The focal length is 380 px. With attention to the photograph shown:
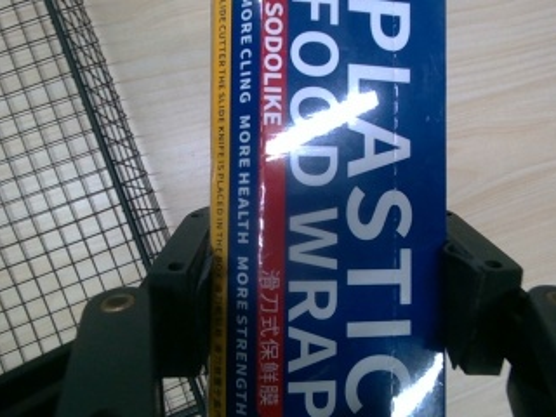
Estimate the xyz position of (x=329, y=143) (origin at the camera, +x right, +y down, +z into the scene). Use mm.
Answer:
(11, -14, 81)

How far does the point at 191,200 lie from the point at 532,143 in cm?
25.1

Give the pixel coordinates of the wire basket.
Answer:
[7, 174]

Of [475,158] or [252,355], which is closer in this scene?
[252,355]

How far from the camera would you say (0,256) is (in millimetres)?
243

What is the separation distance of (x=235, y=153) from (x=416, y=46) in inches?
1.85

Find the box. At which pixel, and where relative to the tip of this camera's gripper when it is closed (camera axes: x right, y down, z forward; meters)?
[348,174], offset (0.004, -0.015, -0.032)

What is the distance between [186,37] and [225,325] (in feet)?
0.74

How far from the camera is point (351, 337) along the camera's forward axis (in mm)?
80

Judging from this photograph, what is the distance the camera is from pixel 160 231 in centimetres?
25.3

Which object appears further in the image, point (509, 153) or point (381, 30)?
point (509, 153)

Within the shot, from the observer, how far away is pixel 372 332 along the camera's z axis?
8.1cm

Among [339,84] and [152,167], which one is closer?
[339,84]

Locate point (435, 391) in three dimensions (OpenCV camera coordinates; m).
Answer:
(0.035, 0.040, 0.082)

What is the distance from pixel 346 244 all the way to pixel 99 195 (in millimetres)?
214

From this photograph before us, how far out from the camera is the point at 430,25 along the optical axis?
0.08 metres

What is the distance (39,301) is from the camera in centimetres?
24.6

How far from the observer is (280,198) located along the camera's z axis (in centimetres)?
8.0

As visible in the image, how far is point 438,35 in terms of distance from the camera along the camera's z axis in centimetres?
8.4
